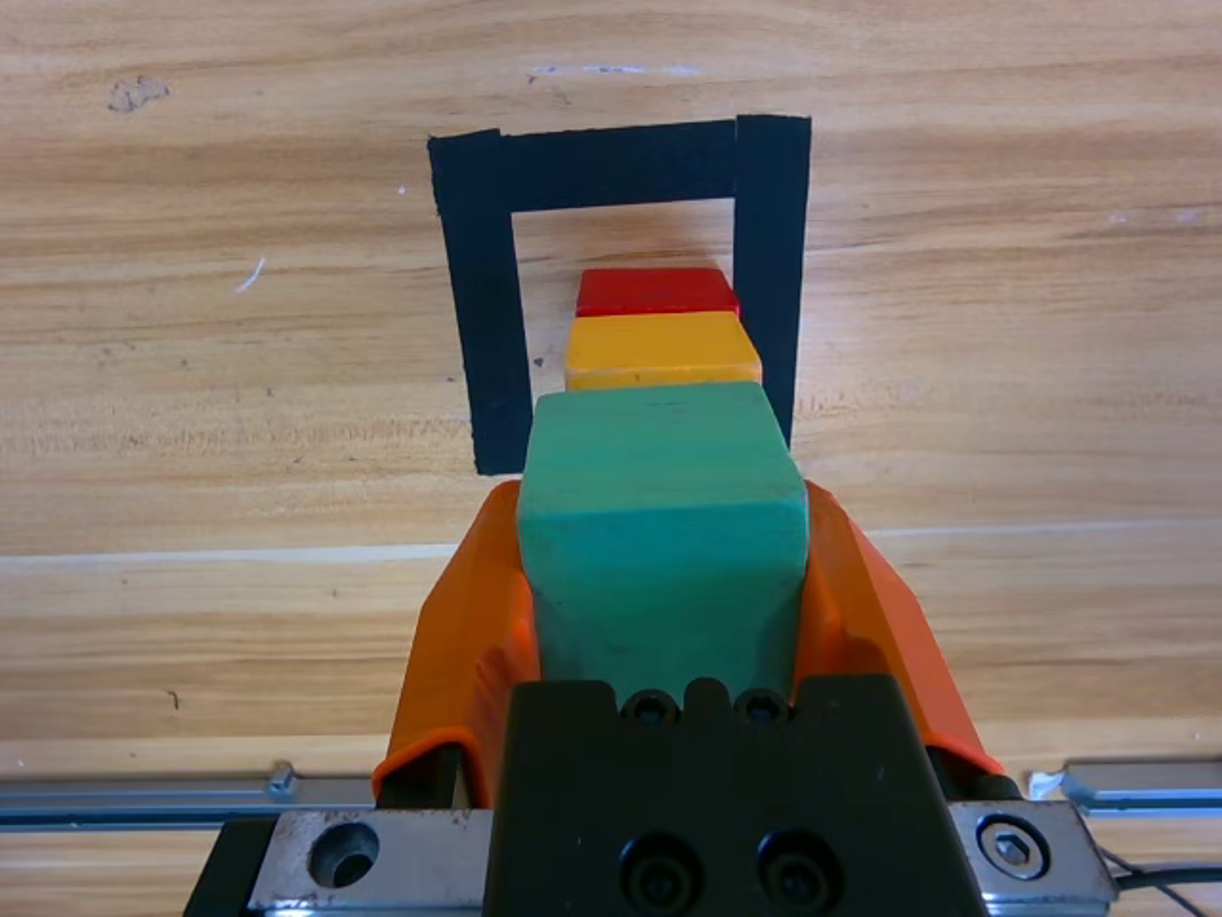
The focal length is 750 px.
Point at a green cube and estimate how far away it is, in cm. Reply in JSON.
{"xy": [659, 537], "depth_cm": 11.4}
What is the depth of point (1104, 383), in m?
0.23
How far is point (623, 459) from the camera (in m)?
0.12
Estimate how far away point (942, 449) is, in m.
0.24
